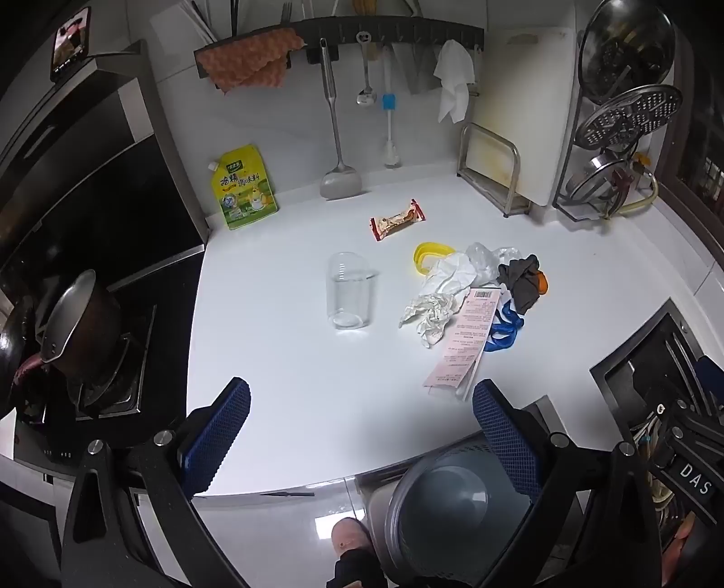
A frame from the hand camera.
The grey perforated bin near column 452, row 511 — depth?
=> 45.0 cm
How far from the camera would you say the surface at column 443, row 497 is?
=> 47.5 cm
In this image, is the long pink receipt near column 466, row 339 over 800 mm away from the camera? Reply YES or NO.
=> NO
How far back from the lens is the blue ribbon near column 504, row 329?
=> 34.9 cm
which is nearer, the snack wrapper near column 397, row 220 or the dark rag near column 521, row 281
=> the dark rag
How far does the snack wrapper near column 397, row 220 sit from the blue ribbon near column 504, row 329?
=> 29.3 cm
